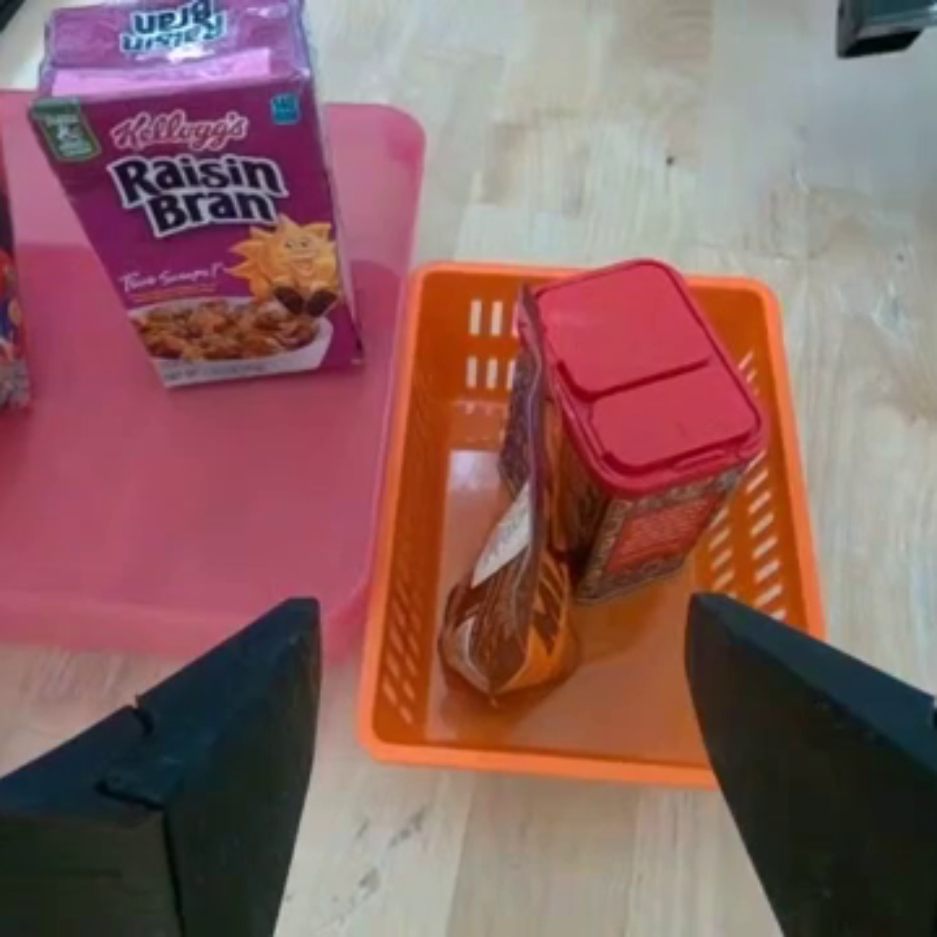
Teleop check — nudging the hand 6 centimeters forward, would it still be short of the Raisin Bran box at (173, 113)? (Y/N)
Y.
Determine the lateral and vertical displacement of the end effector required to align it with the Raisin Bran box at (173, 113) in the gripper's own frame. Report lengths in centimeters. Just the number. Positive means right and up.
-7.2, 6.9
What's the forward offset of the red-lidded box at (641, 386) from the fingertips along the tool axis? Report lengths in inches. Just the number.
4.2
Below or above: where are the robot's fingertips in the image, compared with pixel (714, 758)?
Above.
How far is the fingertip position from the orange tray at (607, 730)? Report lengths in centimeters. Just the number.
15.7
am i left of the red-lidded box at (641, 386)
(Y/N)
Y.
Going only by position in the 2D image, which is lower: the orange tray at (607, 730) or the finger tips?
The orange tray at (607, 730).
